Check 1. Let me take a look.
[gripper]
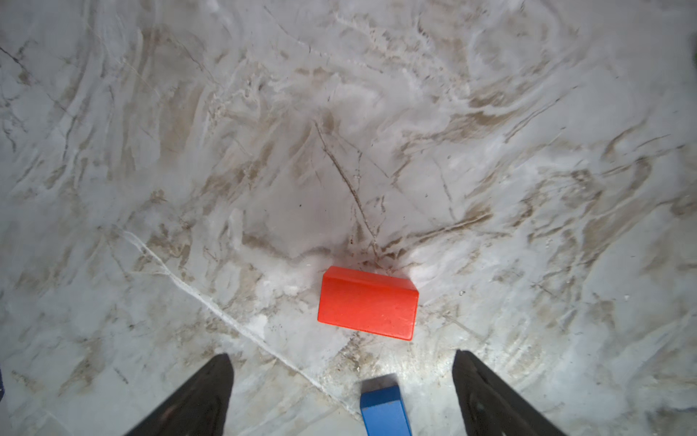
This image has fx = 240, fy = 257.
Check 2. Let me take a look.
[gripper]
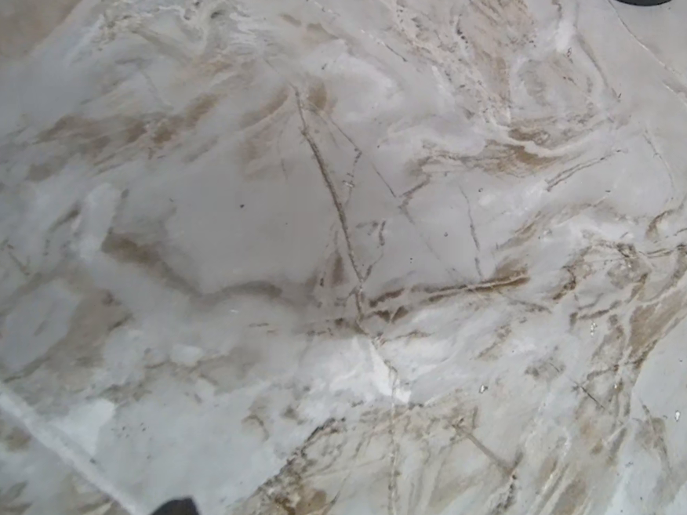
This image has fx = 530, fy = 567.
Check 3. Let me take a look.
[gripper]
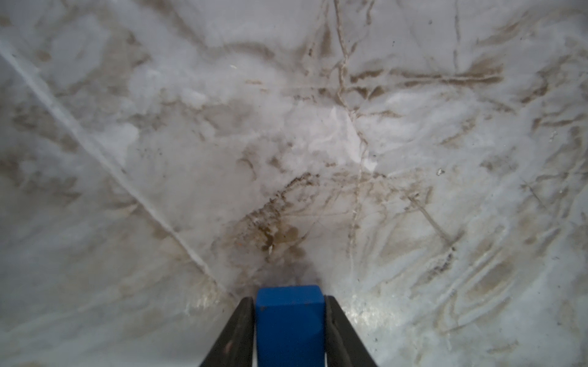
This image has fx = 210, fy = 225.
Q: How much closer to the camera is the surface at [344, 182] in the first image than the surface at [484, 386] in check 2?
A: 2.2 in
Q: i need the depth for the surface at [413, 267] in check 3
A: 4.2 in
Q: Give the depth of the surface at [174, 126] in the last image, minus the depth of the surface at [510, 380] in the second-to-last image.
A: -5.6 in
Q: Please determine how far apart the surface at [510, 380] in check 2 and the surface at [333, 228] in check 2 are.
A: 4.1 in
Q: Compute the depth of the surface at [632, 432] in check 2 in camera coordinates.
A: 9.3 in
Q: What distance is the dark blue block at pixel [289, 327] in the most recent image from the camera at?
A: 3.4 in
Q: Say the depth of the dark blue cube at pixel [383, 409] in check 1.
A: 6.7 in
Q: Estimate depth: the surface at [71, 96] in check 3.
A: 3.6 in
